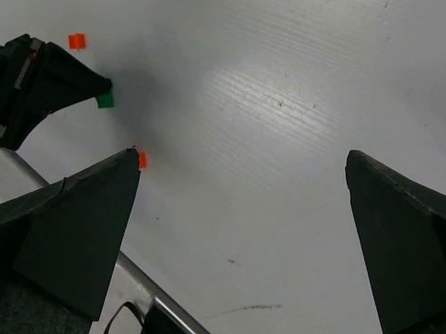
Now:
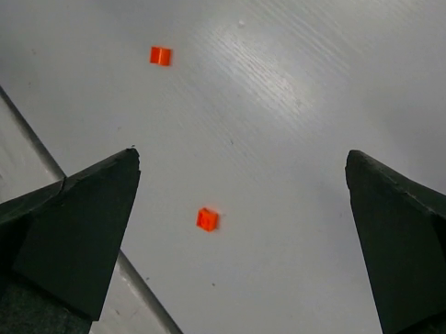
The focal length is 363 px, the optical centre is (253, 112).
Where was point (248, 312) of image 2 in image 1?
[187, 231]
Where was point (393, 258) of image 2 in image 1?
on the gripper
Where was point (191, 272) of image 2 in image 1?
[141, 216]
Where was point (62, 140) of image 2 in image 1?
[32, 146]
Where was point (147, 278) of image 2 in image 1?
hidden
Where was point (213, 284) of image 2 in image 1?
[157, 218]
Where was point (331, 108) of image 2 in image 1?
[190, 25]
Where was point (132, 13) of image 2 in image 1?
[54, 18]
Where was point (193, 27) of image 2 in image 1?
[92, 8]
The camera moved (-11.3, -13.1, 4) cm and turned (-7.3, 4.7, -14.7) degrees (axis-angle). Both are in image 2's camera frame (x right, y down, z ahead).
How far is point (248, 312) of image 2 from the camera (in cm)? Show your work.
In image 1: (187, 231)
Lens distortion: small
Without the rotation = (187, 231) rotated by (7.3, -4.7, 14.7) degrees = (136, 160)
Parallax in y = 160 - 312 = -152 px
Pixels from centre = 160 - 112 = 48 px
Depth = (focal length * move down - pixels from centre * move ahead) / parallax = (363 * (-13.1) - 48 * 4) / (-152) = (-4755.3 - 192) / (-152) = -4947.3 / (-152) = 32.5 cm
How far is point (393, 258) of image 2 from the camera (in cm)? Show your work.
In image 1: it moves with the camera, so can't triangulate
Estimated depth ≈ 9.8 cm
